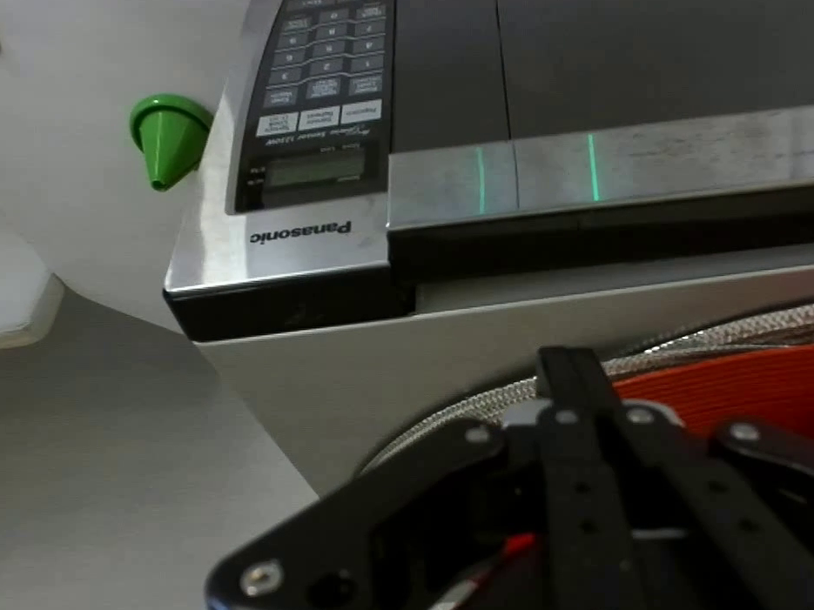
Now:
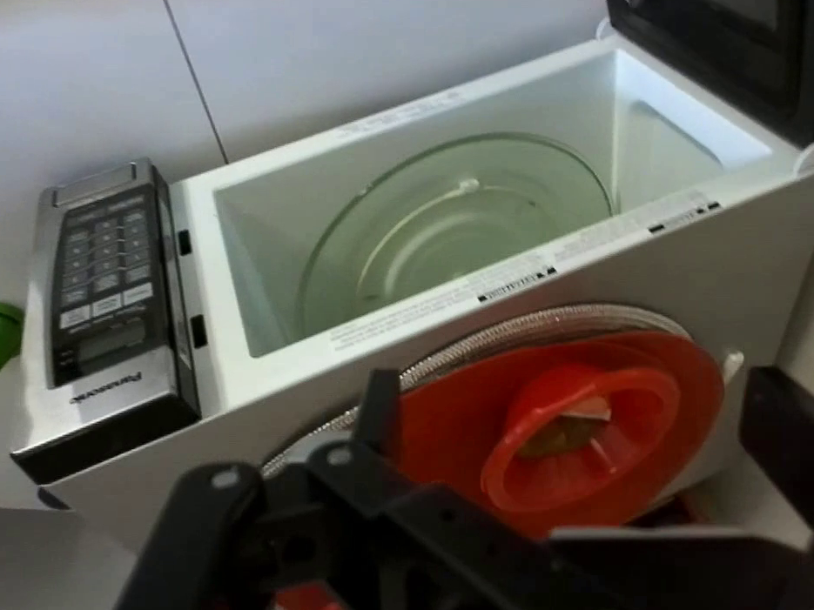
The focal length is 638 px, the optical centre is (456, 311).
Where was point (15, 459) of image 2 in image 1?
[168, 298]
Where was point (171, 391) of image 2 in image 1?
[387, 261]
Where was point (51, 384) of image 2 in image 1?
[232, 207]
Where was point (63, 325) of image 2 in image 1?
[261, 132]
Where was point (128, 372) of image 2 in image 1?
[334, 217]
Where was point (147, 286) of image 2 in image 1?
[375, 104]
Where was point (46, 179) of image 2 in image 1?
out of view
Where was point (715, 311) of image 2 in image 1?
out of view
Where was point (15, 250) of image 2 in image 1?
[220, 39]
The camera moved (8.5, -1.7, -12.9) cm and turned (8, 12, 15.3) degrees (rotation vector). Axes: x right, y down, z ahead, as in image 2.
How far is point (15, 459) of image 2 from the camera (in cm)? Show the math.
In image 1: (168, 298)
Lens distortion: small
With the camera's turn undone = (168, 298) rotated by (-8, -12, -15.3) degrees = (3, 499)
Shift in y = 499 - 459 = 40 px
Pixels from centre = 499 - 311 = 188 px
Depth = (focal length * move down - pixels from centre * move ahead) / shift = (638 * (-1.7) - 188 * (-12.9)) / 40 = (-1084.6 - (-2425.2)) / 40 = 1340.6 / 40 = 33.5 cm
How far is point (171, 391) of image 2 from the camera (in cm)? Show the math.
In image 1: (387, 261)
Lens distortion: small
With the camera's turn undone = (387, 261) rotated by (-8, -12, -15.3) degrees = (249, 389)
Shift in x = 249 - 171 = 78 px
Pixels from centre = 249 - 456 = -207 px
Depth = (focal length * move right - pixels from centre * move ahead) / shift = (638 * 8.5 - (-207) * (-12.9)) / 78 = (5423 - 2670.3) / 78 = 2752.7 / 78 = 35.3 cm
